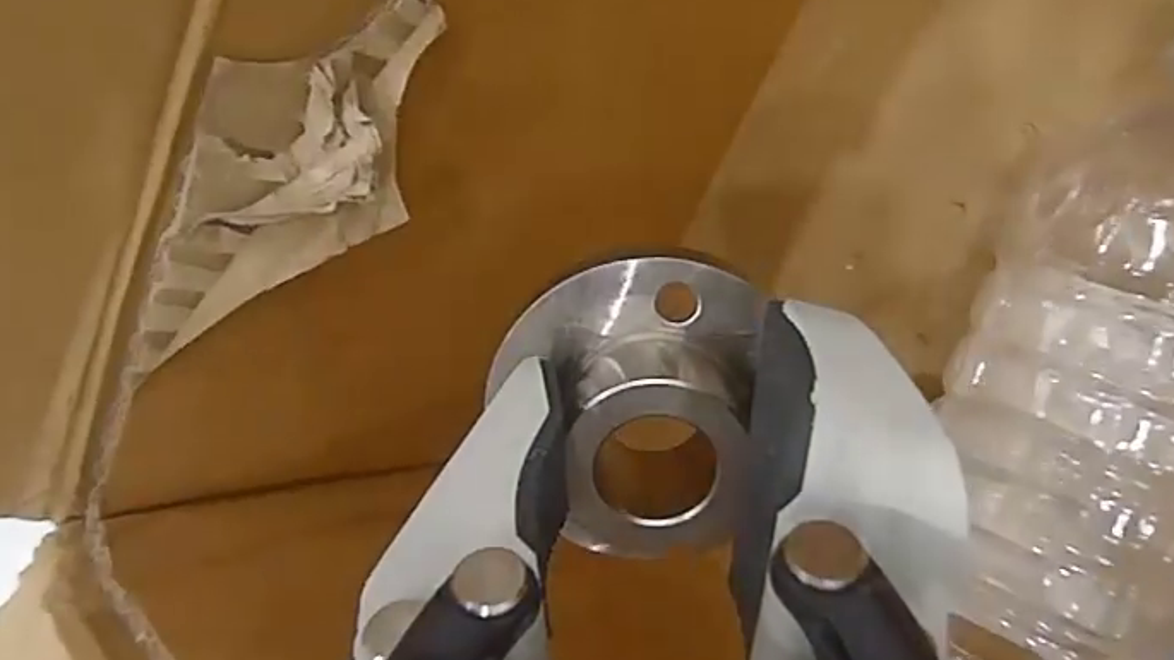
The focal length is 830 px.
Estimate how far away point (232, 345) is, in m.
0.150
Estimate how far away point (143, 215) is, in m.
0.127
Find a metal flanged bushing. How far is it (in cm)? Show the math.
Position in the image: (646, 343)
Opposite edges: (605, 551), (636, 258)
Size in pixels = √((636 − 605)² + (551 − 258)²) = 295 px
Physical size ≈ 4.7 cm
Distance = focal length × physical size ÷ size in pixels = 830 × 4.7 ÷ 295 = 13.2 cm
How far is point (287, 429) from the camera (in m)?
0.170
